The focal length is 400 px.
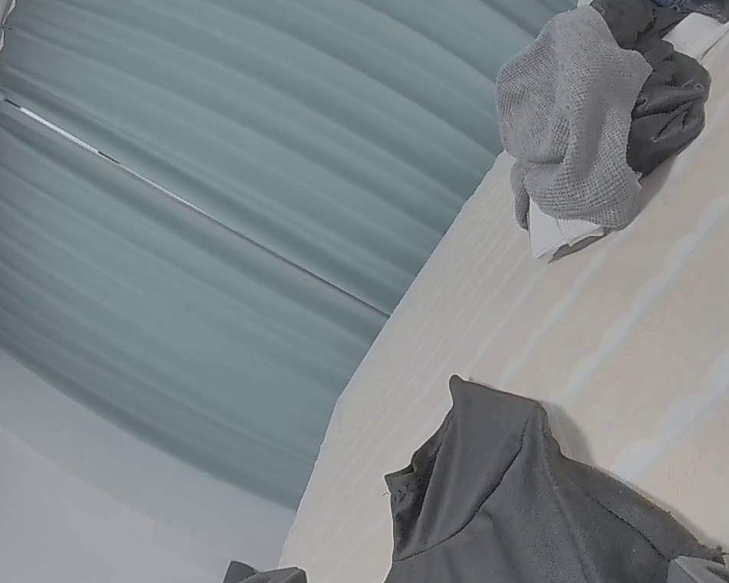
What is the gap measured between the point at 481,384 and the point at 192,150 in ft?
5.42

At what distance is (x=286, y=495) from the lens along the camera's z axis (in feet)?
7.51

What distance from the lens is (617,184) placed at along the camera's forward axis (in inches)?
8.71

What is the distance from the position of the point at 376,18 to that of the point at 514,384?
1.44 meters

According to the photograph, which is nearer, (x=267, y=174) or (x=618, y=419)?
(x=618, y=419)

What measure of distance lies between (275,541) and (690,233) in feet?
8.64

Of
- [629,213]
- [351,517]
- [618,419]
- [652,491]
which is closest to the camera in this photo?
[652,491]

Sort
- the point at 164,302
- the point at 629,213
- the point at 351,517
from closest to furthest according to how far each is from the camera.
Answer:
the point at 629,213, the point at 351,517, the point at 164,302

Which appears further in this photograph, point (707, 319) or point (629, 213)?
point (629, 213)

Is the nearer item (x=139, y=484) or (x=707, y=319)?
(x=707, y=319)

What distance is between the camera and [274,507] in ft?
7.63

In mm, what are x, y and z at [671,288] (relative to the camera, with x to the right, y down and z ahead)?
(153, -8, 164)

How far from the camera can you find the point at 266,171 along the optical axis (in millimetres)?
1590

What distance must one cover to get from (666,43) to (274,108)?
1436 millimetres

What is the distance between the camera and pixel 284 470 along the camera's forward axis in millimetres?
2198

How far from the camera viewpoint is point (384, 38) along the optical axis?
1.32m

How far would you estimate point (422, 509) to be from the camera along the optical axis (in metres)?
0.28

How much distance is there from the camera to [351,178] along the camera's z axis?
1.52 meters

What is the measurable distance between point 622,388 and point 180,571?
2609mm

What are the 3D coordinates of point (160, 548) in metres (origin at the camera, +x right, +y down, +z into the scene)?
(-1.266, 1.369, 1.965)

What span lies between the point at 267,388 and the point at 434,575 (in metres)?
1.86

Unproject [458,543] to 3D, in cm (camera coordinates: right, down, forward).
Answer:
(5.3, 15.7, 21.3)

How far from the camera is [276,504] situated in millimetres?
2335
